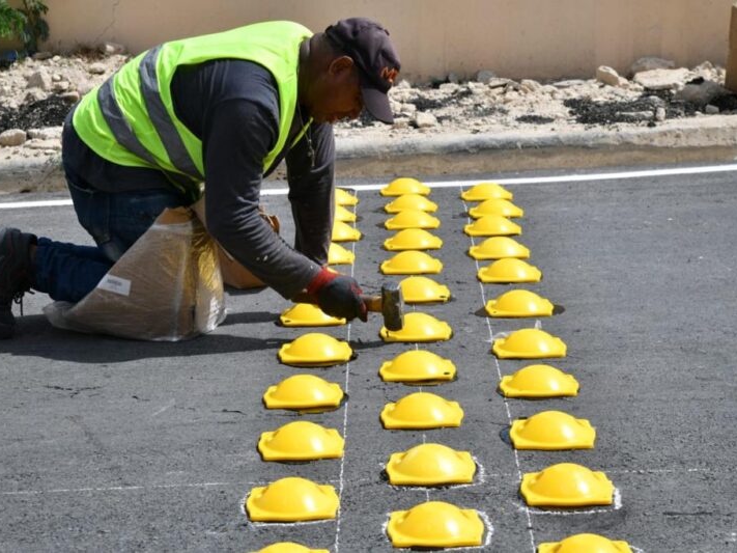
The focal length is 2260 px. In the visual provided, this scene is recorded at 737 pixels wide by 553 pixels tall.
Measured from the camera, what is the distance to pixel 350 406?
309 inches

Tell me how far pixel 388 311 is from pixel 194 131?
970 millimetres

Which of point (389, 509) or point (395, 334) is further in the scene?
point (395, 334)

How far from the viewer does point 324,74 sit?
26.1ft

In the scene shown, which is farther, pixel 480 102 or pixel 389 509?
pixel 480 102

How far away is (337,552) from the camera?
6.26 meters

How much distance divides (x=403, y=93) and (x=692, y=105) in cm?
201

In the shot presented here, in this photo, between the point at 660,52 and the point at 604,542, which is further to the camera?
the point at 660,52

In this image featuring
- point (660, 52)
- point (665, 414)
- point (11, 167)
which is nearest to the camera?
point (665, 414)

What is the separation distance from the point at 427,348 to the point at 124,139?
4.61ft

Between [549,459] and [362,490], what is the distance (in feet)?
2.12

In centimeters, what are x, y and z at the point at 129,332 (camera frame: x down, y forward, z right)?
(22, 894, -95)

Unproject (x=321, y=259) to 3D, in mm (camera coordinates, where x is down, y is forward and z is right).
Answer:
(-69, 9452, -195)

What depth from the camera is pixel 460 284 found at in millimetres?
9915

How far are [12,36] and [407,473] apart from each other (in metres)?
8.86

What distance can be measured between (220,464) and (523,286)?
9.71 ft

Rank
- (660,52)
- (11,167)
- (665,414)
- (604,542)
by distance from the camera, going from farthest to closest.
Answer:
(660,52) → (11,167) → (665,414) → (604,542)

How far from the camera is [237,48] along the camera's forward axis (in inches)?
320

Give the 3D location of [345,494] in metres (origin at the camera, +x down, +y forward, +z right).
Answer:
(0.65, 6.79, -0.07)

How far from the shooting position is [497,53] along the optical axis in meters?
15.4

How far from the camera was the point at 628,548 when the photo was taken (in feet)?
20.1

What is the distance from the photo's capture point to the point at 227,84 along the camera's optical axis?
7928mm

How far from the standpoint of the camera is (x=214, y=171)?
25.9ft
